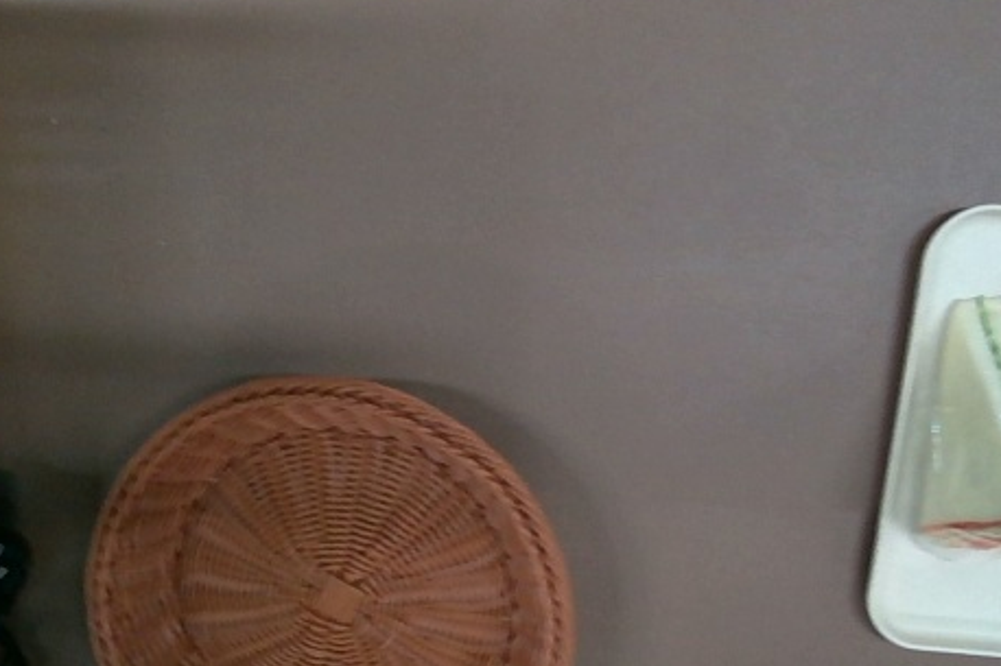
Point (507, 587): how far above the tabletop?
Its height is 0.6 in.

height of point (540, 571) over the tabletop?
Its height is 2.2 in.

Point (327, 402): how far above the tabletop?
It's 2.3 in up.

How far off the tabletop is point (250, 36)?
Its height is 0.0 in.

